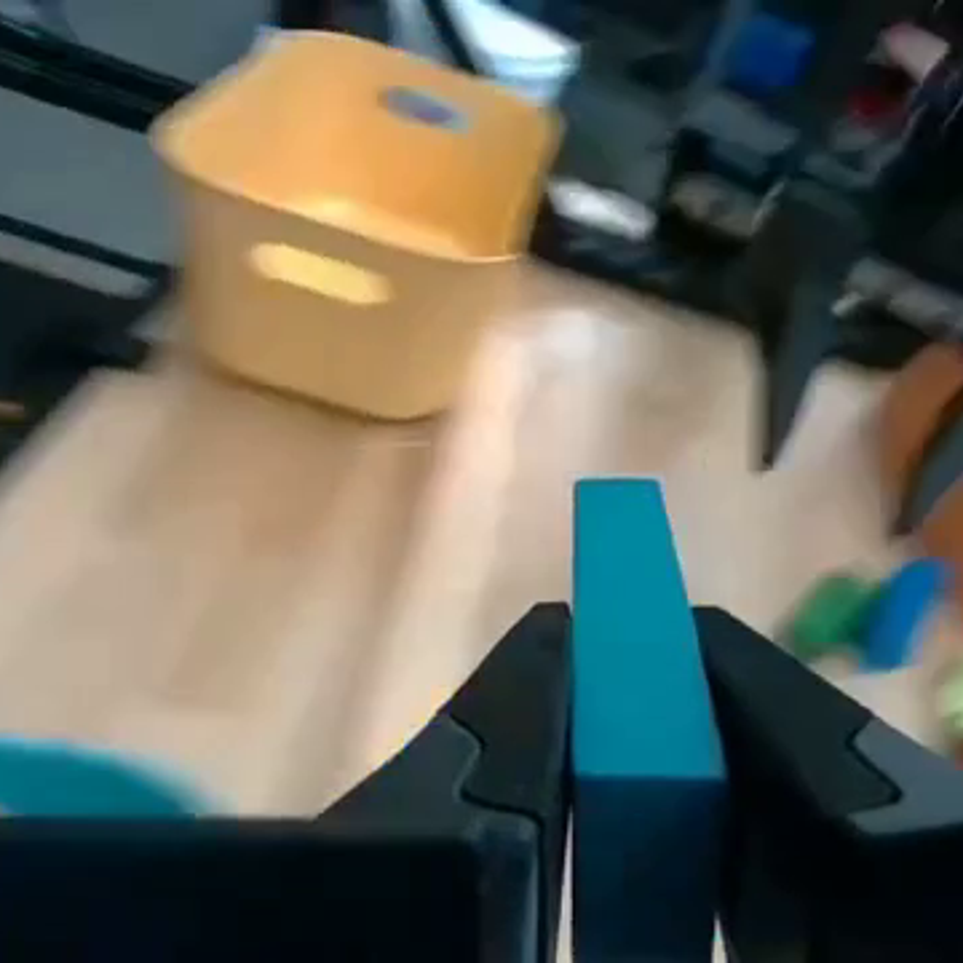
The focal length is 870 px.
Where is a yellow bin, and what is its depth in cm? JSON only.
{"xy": [357, 159], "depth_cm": 64.4}
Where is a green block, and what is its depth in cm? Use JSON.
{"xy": [833, 611], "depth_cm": 46.8}
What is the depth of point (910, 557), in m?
0.552
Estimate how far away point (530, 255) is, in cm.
70.9
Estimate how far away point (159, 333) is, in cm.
49.4
